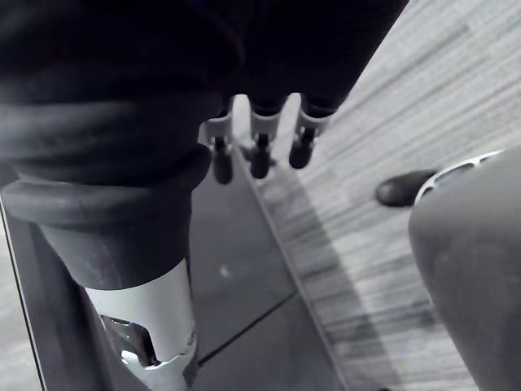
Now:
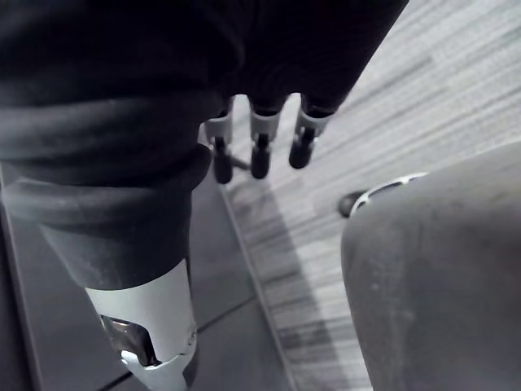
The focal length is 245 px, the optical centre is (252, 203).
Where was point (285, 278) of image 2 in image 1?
[323, 272]
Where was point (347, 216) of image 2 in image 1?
[388, 204]
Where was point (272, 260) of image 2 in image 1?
[307, 254]
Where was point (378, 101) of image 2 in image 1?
[412, 78]
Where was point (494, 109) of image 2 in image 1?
out of view
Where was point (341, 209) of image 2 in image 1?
[379, 197]
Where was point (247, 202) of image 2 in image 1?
[278, 196]
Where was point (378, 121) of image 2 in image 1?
[413, 100]
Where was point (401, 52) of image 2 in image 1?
[433, 23]
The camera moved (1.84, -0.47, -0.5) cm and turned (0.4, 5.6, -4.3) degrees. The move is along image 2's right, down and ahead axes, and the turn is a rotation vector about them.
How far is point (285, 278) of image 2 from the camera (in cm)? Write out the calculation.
In image 1: (323, 272)
Lens distortion: small
Corrected for the turn = (323, 272) rotated by (-0.4, -5.6, 4.3) degrees = (293, 276)
Shift in x = 293 - 285 = 8 px, too small to triangulate
Depth by eye ~ 65.4 cm
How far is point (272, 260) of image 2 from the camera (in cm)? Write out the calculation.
In image 1: (307, 254)
Lens distortion: small
Corrected for the turn = (307, 254) rotated by (-0.4, -5.6, 4.3) degrees = (278, 258)
Shift in x = 278 - 272 = 6 px, too small to triangulate
Depth by eye ~ 67.0 cm
